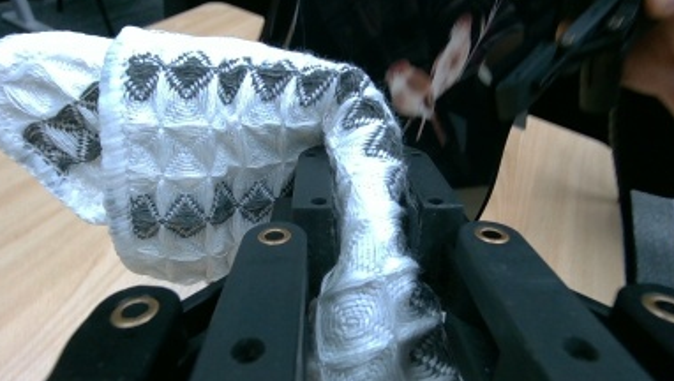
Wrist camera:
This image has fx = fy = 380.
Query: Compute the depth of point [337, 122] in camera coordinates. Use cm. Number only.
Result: 10.2
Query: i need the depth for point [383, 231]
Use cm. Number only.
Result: 8.6
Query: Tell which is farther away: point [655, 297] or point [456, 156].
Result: point [456, 156]
